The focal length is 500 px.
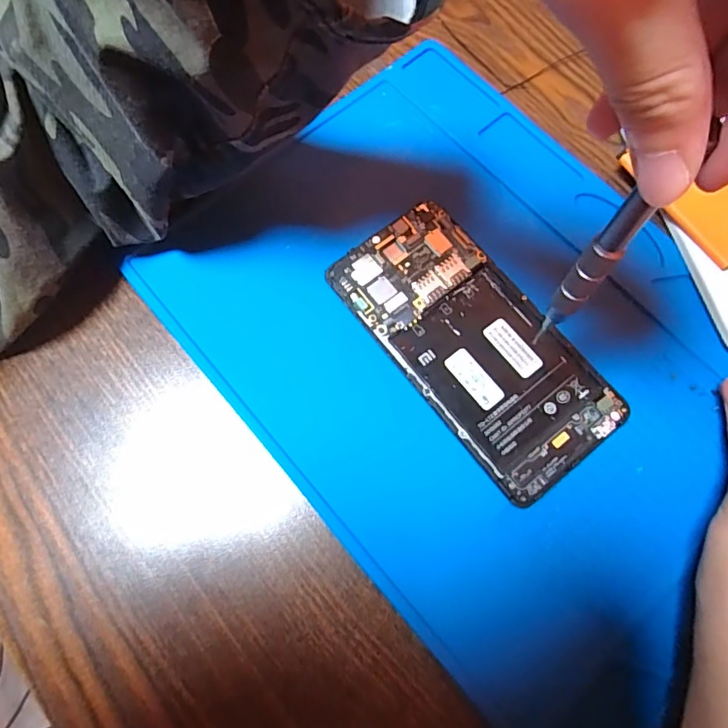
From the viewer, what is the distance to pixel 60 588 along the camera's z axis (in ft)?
0.716

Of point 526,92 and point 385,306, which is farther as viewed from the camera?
point 526,92

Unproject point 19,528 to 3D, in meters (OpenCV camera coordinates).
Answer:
(-0.155, 0.074, 0.226)

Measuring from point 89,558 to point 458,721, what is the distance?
0.171m

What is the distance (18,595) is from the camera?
0.712ft

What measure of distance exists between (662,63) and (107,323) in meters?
0.248

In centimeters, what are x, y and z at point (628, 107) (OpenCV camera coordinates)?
(5.4, -5.2, 10.2)

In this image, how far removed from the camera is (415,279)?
0.825 ft

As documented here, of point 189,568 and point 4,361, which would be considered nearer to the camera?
point 189,568

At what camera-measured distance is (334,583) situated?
21.9cm

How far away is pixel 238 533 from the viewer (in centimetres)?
22.6

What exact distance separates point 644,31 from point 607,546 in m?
0.200

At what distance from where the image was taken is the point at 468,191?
27.8 centimetres

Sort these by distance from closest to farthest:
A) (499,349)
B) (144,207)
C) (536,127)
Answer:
(144,207) → (499,349) → (536,127)

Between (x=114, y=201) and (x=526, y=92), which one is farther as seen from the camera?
(x=526, y=92)

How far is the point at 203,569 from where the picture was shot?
221 mm

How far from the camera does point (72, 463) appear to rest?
0.765ft

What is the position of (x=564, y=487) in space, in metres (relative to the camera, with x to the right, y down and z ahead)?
(0.092, 0.057, 0.229)

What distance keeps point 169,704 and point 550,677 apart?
0.509 feet

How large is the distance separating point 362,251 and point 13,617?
0.746 ft

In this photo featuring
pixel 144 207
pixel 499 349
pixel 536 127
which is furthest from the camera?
pixel 536 127

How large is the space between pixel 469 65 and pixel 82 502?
318 millimetres

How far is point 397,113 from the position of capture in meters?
0.289
